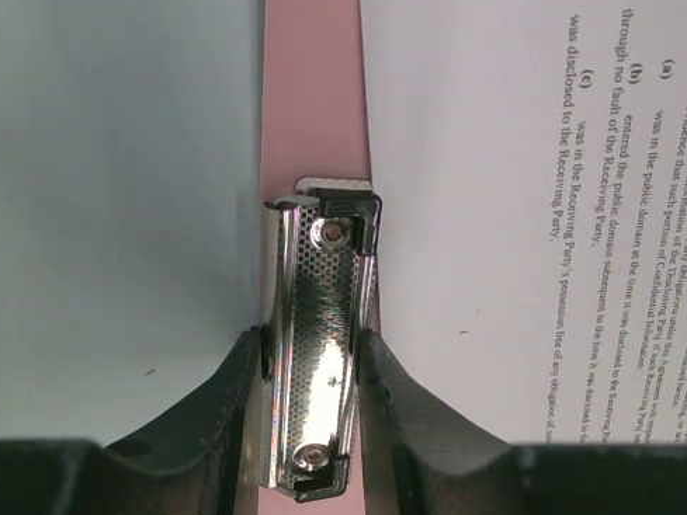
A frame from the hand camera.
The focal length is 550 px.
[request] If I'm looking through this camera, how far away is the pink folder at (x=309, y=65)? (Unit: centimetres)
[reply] Approx. 12.4 centimetres
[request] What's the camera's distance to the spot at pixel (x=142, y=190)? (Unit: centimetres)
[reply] Approx. 12.8 centimetres
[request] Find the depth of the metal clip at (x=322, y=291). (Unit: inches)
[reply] Approx. 5.3 inches
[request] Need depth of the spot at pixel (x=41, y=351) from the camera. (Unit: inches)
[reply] Approx. 5.4 inches
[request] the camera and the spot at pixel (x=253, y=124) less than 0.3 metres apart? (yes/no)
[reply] Yes
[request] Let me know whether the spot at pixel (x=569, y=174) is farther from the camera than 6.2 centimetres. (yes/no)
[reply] Yes
